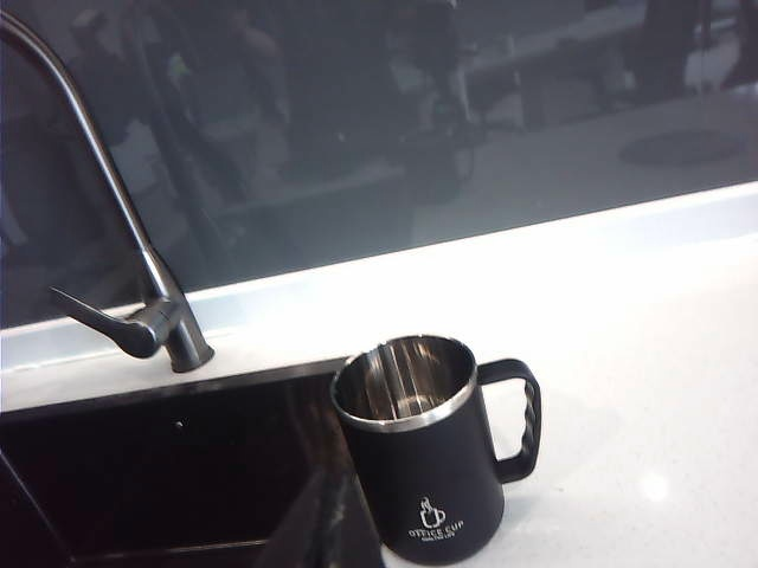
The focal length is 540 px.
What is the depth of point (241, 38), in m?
0.54
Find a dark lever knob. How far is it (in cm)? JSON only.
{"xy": [140, 334], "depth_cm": 52.9}
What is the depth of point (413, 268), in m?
0.61
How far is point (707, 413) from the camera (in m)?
0.37
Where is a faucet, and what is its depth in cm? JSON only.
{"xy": [167, 322], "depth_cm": 56.4}
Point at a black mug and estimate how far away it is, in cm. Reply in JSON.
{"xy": [406, 397], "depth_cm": 33.9}
